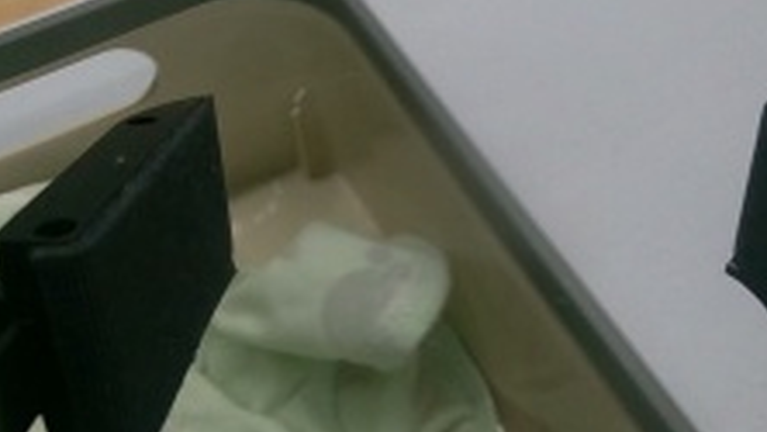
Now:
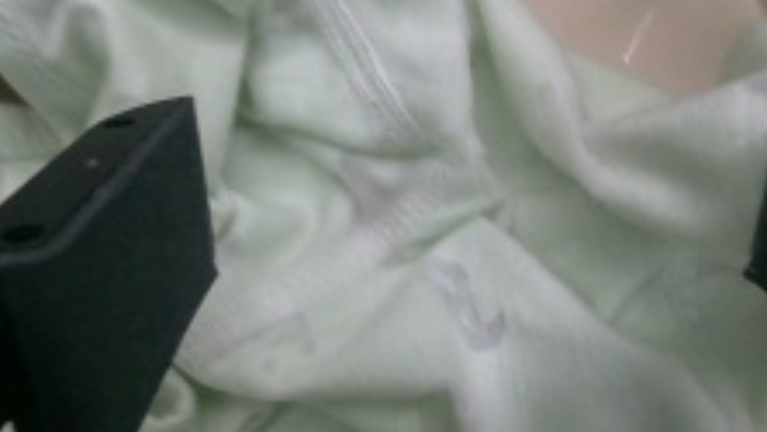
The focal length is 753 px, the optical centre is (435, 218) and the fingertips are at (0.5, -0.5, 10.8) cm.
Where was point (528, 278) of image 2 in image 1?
[197, 388]
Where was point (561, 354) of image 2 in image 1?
[214, 429]
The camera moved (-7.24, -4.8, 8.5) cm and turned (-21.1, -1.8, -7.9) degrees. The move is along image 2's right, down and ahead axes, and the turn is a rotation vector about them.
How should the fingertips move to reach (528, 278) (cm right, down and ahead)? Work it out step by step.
Match in image 1: (197, 388)
Lens distortion: small
With the camera's turn undone = (197, 388) rotated by (21.1, 1.8, 7.9) degrees = (223, 75)
Parallax in x = 223 - 528 = -305 px
Pixels from centre = 223 - 435 = -212 px
Depth = (focal length · move right - pixels from centre · move ahead) / parallax = (753 · (-7.24) - (-212) · 8.5) / (-305) = (-5451.72 - (-1802)) / (-305) = -3649.72 / (-305) = 12.0 cm
Right of the camera = (x - centre x) · depth / focal length = (528 - 435) · 12.0 / 753 = 1.5 cm
Down from the camera = (y - centre y) · depth / focal length = (278 - 218) · 12.0 / 753 = 1.0 cm
From the fingertips = (right, down, depth) - fingertips = (1.5, 1.0, 12.0) - (0.5, -0.5, 10.8) = (1.0, 1.5, 1.2) cm
Would closing now pinch that exact spot? maybe
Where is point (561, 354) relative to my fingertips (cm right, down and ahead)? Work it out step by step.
Match in image 1: (214, 429)
Lens distortion: small
With the camera's turn undone = (214, 429) rotated by (21.1, 1.8, 7.9) degrees = (238, 117)
Parallax in x = 238 - 561 = -323 px
Pixels from centre = 238 - 435 = -197 px
Depth = (focal length · move right - pixels from centre · move ahead) / parallax = (753 · (-7.24) - (-197) · 8.5) / (-323) = (-5451.72 - (-1674.5)) / (-323) = -3777.22 / (-323) = 11.7 cm
Right of the camera = (x - centre x) · depth / focal length = (561 - 435) · 11.7 / 753 = 2.0 cm
Down from the camera = (y - centre y) · depth / focal length = (354 - 218) · 11.7 / 753 = 2.1 cm
From the fingertips = (right, down, depth) - fingertips = (2.0, 2.1, 11.7) - (0.5, -0.5, 10.8) = (1.5, 2.6, 0.9) cm
Would closing now pinch that exact spot? no
